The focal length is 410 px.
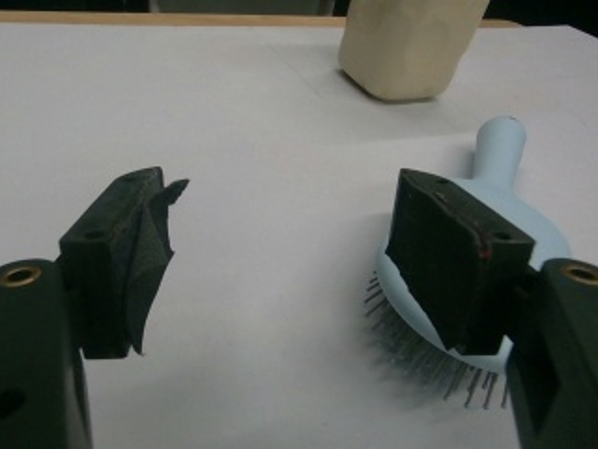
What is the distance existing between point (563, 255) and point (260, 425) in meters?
0.143

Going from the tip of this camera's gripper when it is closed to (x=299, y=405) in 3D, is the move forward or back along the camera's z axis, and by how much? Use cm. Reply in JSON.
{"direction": "forward", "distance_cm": 3.9}

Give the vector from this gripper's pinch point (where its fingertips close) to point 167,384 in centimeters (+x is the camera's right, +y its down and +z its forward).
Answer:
(-4.2, 6.2, 3.4)

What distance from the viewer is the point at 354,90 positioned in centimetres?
35.5

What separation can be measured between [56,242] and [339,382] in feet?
0.450

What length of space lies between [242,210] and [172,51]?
0.698ft

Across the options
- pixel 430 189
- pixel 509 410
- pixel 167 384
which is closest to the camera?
pixel 430 189

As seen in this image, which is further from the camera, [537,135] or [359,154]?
[537,135]

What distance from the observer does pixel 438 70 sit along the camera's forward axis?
337 millimetres

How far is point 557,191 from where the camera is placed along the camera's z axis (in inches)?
11.62

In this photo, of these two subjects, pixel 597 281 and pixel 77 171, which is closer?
pixel 597 281

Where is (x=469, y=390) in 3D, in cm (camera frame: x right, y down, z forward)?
(6.7, 6.5, 16.7)

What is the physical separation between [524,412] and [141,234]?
82mm

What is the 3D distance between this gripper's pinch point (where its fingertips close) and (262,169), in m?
0.144

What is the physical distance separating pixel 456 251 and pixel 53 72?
12.46 inches

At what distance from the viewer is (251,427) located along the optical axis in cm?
13.8

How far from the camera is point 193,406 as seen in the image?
0.452ft

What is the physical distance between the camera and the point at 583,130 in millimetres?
383

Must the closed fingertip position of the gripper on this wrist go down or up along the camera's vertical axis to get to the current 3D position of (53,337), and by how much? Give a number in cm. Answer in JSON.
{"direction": "down", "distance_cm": 2.1}

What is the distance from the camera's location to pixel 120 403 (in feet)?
0.437

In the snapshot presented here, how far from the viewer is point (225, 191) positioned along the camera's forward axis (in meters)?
0.225

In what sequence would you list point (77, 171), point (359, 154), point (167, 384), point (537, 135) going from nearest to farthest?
point (167, 384) → point (77, 171) → point (359, 154) → point (537, 135)

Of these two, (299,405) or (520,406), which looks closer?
(520,406)

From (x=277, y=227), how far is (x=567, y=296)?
15.2 centimetres

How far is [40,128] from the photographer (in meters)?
0.234

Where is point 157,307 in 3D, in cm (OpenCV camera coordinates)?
(-5.9, 3.4, 16.3)

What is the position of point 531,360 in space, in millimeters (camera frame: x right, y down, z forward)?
(41, 24, 76)
